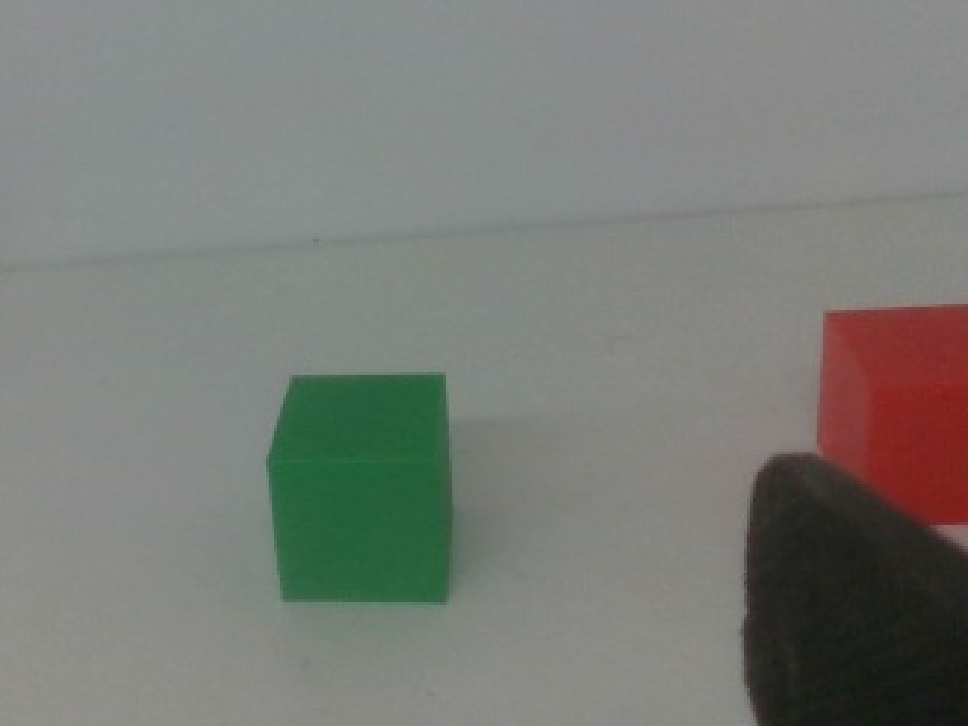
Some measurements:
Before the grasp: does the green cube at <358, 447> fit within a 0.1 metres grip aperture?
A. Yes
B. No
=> A. Yes
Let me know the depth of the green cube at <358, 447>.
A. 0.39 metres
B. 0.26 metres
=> A. 0.39 metres
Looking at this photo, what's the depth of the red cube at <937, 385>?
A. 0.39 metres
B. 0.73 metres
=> A. 0.39 metres
